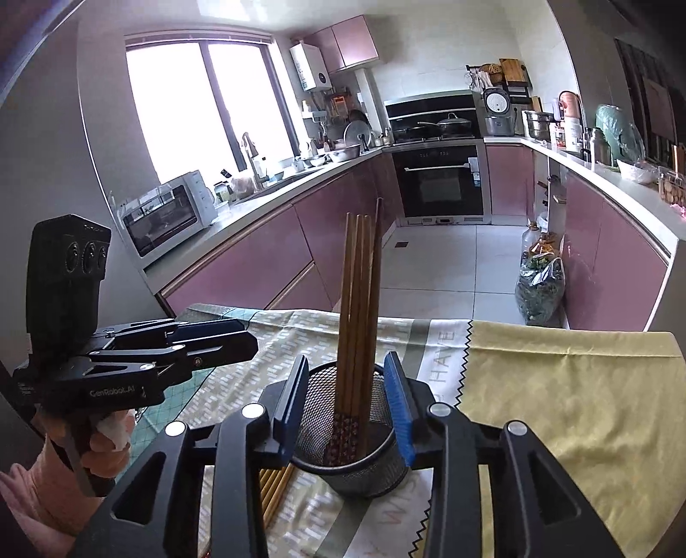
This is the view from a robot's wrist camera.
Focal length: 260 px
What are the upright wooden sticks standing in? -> They are standing in a black mesh cup.
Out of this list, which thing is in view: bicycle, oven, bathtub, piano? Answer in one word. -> Oven
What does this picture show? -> A gripper reaches around a black mesh cup of chopsticks on a cloth-covered table, with another gripper held at the left and a kitchen with pink cabinets behind.
Say how much deeper the point at (502, 232) sits than the point at (356, 150). -> 9.8 inches
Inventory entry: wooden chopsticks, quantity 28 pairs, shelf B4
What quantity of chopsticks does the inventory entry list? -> 28 pairs
